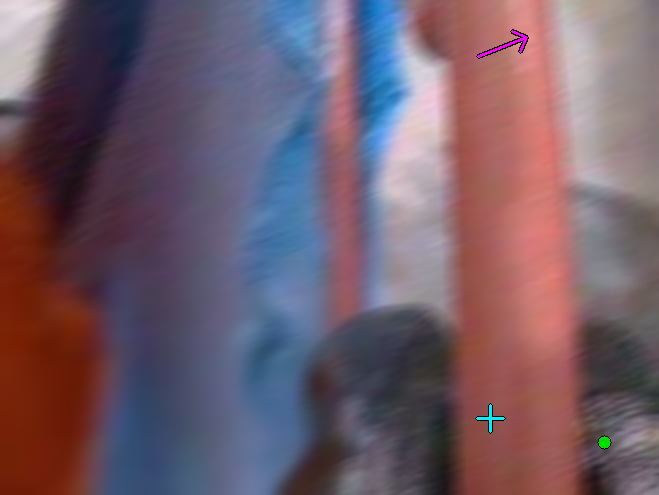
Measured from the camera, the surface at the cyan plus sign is 6.7 cm away.
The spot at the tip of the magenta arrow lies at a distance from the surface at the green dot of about 3.2 cm.
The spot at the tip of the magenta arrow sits 7.7 cm from the camera.
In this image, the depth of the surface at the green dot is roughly 6.8 cm.
